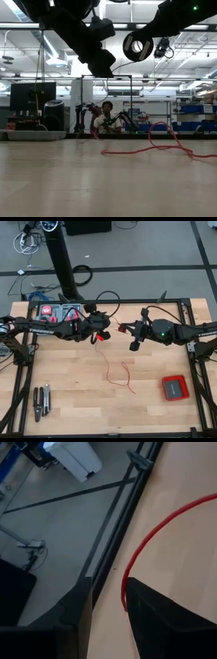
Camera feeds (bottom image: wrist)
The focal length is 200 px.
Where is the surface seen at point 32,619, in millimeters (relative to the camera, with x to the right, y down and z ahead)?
(-688, 622, 1711)

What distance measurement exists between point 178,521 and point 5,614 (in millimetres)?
1866

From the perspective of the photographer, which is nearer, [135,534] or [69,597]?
[69,597]

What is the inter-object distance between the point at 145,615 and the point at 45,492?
3.440m

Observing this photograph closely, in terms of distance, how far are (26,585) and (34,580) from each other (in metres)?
0.106

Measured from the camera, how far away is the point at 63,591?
165.6 cm

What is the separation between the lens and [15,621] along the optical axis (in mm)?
1801

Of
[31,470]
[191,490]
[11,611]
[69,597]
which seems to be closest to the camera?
[69,597]

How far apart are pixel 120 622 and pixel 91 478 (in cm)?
236.2

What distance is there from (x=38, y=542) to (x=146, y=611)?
244.1 cm

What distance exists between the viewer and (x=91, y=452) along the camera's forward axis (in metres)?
2.280

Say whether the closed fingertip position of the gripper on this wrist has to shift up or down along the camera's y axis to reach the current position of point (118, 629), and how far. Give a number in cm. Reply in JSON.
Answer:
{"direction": "down", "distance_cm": 10.5}

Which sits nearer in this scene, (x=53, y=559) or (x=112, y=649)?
(x=112, y=649)

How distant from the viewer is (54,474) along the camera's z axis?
3360 mm

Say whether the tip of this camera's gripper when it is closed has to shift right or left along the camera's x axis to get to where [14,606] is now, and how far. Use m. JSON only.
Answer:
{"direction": "left", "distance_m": 0.909}

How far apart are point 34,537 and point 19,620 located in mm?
1147

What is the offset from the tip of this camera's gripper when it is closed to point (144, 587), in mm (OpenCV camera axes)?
(15, -3, -19)

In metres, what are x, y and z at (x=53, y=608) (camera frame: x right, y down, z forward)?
(-0.019, 0.021, 0.068)

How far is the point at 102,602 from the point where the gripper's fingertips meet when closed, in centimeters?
25.6

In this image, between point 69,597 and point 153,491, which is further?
point 153,491

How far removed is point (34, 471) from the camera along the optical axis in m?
4.357

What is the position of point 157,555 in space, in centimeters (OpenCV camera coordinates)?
(8.2, 0.8, 33.8)

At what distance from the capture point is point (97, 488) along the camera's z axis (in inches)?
86.97

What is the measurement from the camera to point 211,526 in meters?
0.307

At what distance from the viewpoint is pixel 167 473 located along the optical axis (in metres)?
0.426

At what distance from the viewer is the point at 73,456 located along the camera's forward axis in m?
2.229

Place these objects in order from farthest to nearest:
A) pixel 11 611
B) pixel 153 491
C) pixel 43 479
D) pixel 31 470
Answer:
1. pixel 31 470
2. pixel 43 479
3. pixel 11 611
4. pixel 153 491
